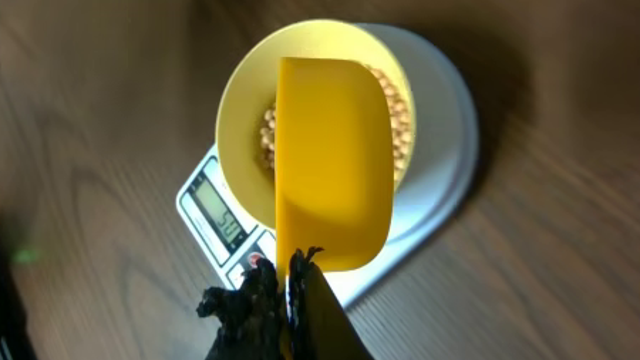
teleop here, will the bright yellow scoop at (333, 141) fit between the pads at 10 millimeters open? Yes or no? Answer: No.
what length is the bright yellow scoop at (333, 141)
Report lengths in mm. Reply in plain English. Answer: That's around 54 millimeters.
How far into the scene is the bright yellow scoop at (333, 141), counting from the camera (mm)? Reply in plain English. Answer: Maybe 111 millimeters.
